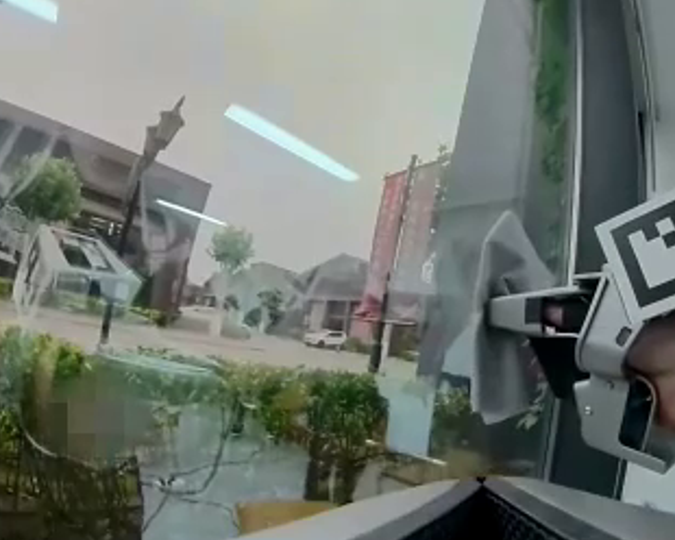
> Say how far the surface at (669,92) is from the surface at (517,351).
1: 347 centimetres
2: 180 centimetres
2
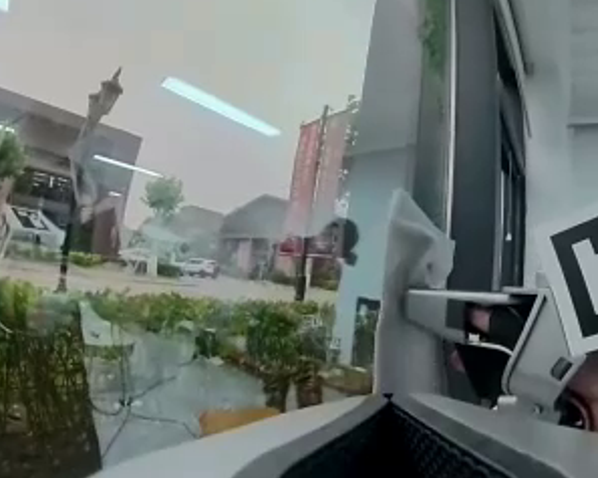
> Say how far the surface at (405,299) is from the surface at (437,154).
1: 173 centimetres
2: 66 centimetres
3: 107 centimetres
2
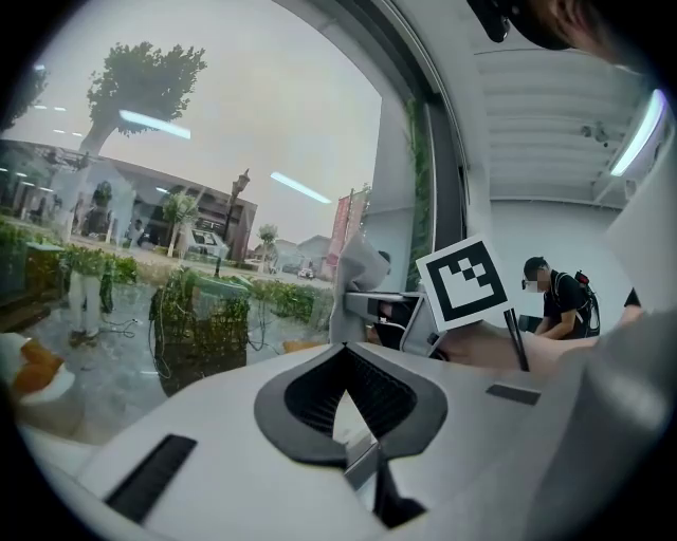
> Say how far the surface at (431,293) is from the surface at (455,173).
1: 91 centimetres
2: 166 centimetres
1
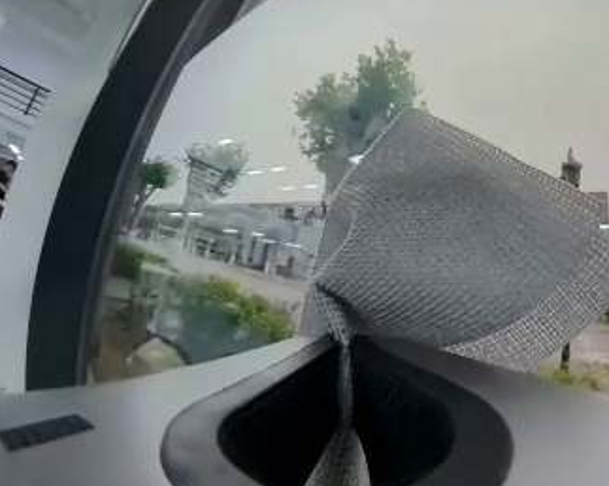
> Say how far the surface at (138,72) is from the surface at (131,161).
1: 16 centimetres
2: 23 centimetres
2
